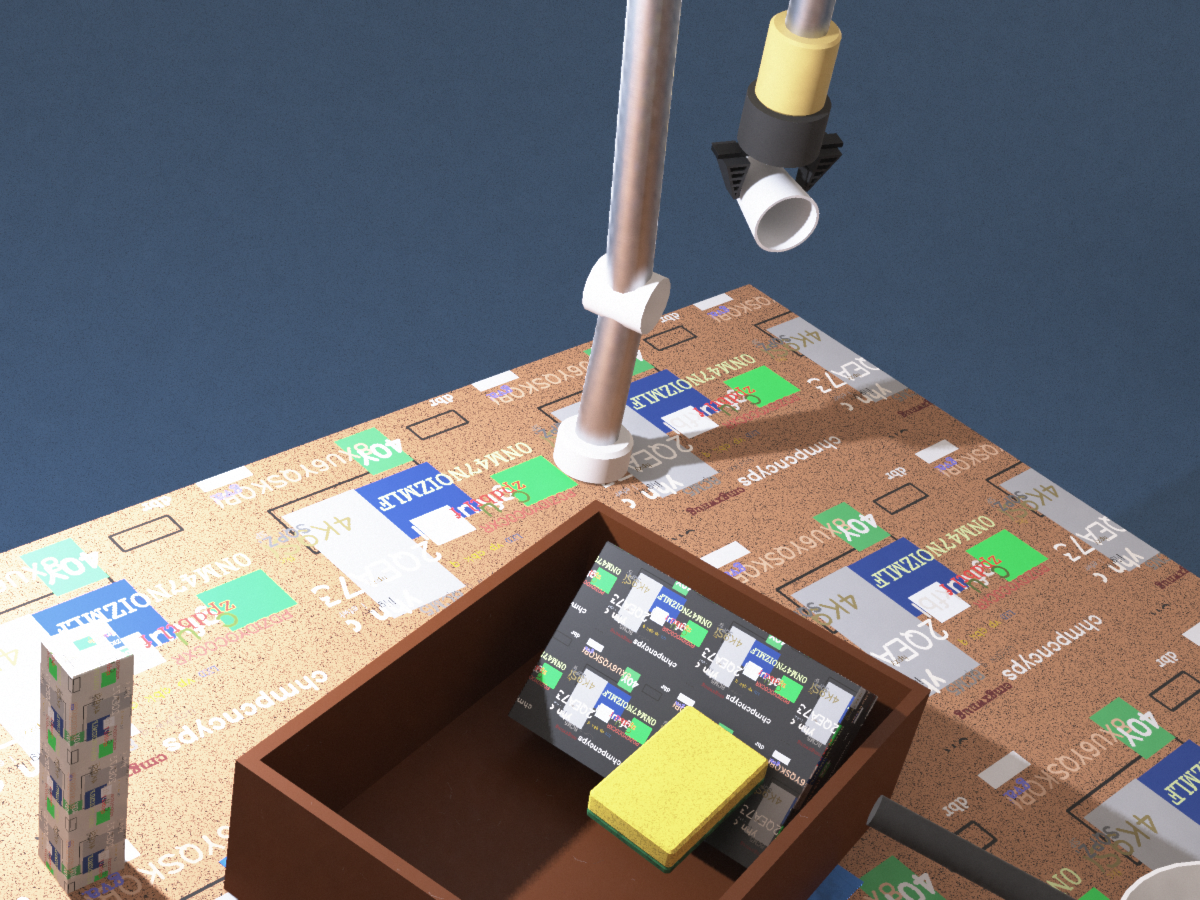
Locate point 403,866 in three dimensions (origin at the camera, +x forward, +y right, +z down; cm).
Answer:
(114.7, -11.9, 25.2)

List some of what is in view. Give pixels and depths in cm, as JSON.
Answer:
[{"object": "box", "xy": [702, 662], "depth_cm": 134.2}]

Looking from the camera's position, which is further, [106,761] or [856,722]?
[856,722]

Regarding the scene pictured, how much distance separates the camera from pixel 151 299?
3.18 meters

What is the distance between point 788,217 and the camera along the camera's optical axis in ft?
6.15

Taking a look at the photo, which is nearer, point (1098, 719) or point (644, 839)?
point (644, 839)

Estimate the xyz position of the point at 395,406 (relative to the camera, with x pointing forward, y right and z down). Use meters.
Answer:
(3.055, -0.329, -0.070)

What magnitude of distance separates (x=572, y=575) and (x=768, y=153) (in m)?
0.52

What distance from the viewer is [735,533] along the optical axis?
168.5 cm

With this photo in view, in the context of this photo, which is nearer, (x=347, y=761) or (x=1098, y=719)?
(x=347, y=761)

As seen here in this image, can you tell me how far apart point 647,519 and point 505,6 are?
9.883 feet

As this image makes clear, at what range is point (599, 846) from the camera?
4.420ft

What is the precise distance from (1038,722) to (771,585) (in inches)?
9.84

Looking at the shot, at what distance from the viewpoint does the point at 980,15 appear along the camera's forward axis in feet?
16.34

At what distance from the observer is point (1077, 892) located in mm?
1399

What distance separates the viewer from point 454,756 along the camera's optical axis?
4.574ft

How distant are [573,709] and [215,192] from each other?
7.718 ft

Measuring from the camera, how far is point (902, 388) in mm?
1937
